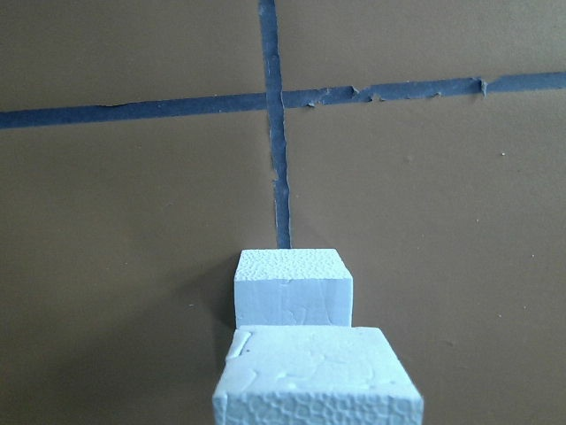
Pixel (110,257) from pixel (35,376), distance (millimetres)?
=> They're about 98 millimetres apart.
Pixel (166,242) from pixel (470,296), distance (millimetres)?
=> They're about 201 millimetres apart.
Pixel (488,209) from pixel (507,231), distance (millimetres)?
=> They're about 20 millimetres apart.
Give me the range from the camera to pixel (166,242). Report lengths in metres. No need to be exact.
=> Roughly 0.26 metres.
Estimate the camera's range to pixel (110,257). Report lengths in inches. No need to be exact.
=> I'd estimate 10 inches.
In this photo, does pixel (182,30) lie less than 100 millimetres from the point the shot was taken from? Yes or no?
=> no
